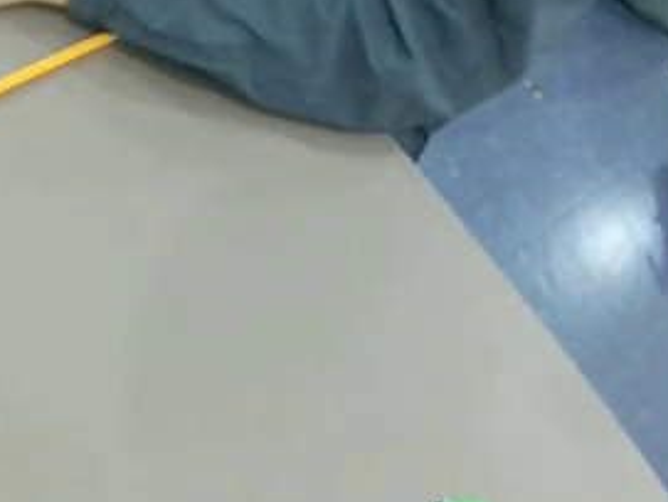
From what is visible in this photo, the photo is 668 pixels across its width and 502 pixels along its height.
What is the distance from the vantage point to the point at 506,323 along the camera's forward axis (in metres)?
0.540

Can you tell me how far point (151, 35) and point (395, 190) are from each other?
0.176m

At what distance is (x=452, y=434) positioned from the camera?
49.8cm

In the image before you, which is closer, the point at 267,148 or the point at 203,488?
the point at 203,488

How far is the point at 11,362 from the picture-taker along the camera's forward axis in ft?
1.427

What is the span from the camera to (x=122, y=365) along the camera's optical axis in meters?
0.454

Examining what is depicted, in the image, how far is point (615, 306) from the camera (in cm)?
173.8

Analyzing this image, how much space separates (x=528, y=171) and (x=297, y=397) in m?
1.409

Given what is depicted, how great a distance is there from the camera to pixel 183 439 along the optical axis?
1.470 feet

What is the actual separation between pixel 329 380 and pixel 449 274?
0.351 feet

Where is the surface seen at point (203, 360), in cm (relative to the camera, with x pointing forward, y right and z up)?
(46.9, -6.9, -5.8)

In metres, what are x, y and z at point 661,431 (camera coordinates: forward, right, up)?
(1.659, 0.651, -0.346)

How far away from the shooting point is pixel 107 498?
16.64 inches

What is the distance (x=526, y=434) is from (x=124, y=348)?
0.778 feet

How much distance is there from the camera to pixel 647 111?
200.0 cm

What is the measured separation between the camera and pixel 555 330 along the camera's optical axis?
1.665m

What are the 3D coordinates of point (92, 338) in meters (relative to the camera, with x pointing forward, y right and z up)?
(0.455, -0.126, -0.046)

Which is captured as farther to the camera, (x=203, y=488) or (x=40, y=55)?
(x=40, y=55)

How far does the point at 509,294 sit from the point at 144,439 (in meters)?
0.242

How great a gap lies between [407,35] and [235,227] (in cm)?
15.0
